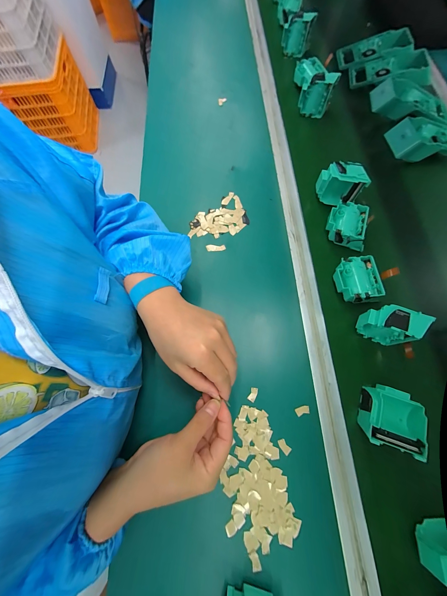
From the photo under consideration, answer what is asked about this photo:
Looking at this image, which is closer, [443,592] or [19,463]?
[19,463]

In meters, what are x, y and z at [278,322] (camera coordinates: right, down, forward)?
(0.096, 0.043, 0.404)

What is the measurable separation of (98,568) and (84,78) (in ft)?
7.365

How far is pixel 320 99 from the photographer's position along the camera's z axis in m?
0.539

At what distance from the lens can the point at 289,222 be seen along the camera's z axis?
46.6cm

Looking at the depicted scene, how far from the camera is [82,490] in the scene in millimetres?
215

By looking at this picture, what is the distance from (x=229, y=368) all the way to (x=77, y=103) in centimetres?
188.9

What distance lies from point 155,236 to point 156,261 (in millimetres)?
33

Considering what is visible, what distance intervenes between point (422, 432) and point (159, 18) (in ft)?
5.991

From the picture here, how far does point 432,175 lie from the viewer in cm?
51.3

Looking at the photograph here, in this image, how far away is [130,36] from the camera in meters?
1.859

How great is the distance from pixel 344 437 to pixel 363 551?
0.126 metres

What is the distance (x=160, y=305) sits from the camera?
272 mm

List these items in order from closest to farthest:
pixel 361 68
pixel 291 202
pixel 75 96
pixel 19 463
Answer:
pixel 19 463
pixel 291 202
pixel 361 68
pixel 75 96

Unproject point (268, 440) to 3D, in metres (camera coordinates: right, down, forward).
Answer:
(0.065, 0.208, 0.339)

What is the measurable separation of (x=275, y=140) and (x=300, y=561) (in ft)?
2.467

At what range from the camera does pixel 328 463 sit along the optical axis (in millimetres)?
326

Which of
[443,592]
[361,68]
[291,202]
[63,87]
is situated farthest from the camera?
[63,87]

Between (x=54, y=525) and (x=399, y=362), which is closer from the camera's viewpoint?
(x=54, y=525)

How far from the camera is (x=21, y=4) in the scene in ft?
3.255

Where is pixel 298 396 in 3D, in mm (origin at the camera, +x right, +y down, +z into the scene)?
(116, 152, 359)

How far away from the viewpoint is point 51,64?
114.8 centimetres
